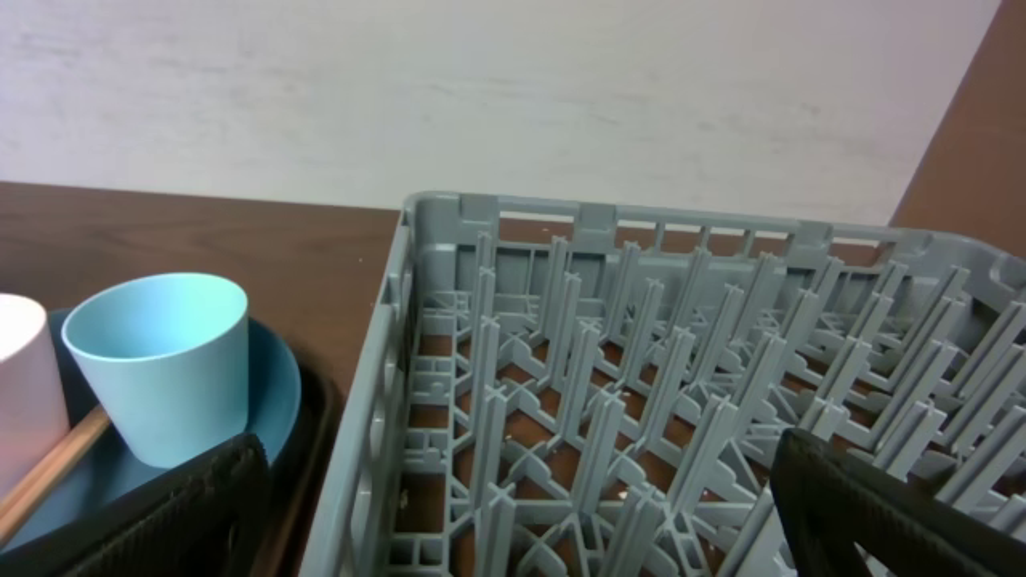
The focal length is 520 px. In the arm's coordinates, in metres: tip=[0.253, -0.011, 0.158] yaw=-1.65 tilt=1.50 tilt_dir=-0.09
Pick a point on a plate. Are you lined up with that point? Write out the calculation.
Plate: at (108, 473)
Where the gripper would land, going straight down: below the image
Gap right in the image ≈ -0.194 m
Gap up in the image ≈ 0.117 m
Image right, in the arm's axes = (cos(yaw), sin(yaw)) = (cos(-1.65), sin(-1.65)) = (-0.079, -0.997)
Image up, in the arm's axes = (-sin(yaw), cos(yaw)) = (0.997, -0.079)
Move = gap right × image right + gap up × image up = -0.194 × (-0.079, -0.997) + 0.117 × (0.997, -0.079) = (0.132, 0.184) m
Goal = tip + move = (0.253, -0.011) + (0.132, 0.184) = (0.385, 0.173) m
Distance to move = √(0.132² + 0.184²) = 0.226 m
Lined up (within 0.02 m)? 0.226 ≥ 0.02, so no
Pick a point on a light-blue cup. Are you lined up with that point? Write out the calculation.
Light-blue cup: at (154, 335)
Where the gripper would land, going straight down: below the image
Gap right in the image ≈ -0.183 m
Gap up in the image ≈ 0.163 m
Image right, in the arm's axes = (cos(yaw), sin(yaw)) = (cos(-1.65), sin(-1.65)) = (-0.079, -0.997)
Image up, in the arm's axes = (-sin(yaw), cos(yaw)) = (0.997, -0.079)
Move = gap right × image right + gap up × image up = -0.183 × (-0.079, -0.997) + 0.163 × (0.997, -0.079) = (0.177, 0.170) m
Goal = tip + move = (0.253, -0.011) + (0.177, 0.170) = (0.430, 0.159) m
Distance to move = √(0.177² + 0.170²) = 0.245 m
Lined up (within 0.02 m)? 0.245 ≥ 0.02, so no
